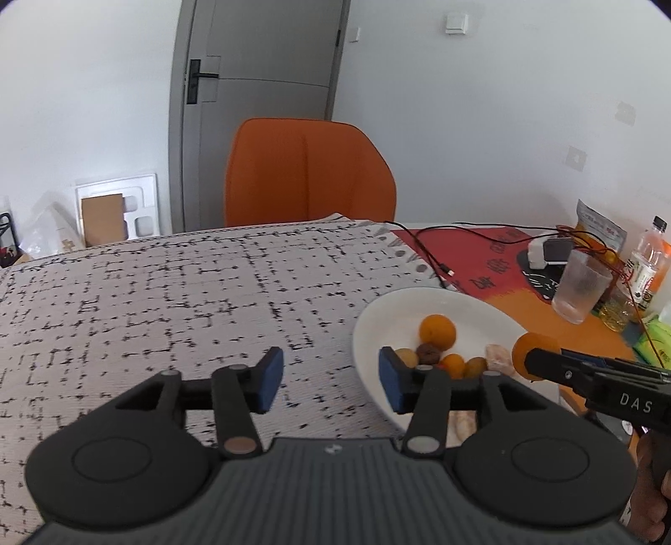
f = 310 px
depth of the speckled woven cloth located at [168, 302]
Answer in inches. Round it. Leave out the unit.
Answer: 12
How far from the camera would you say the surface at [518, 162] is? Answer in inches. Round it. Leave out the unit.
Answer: 29
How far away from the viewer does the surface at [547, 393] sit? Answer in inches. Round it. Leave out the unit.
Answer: 9
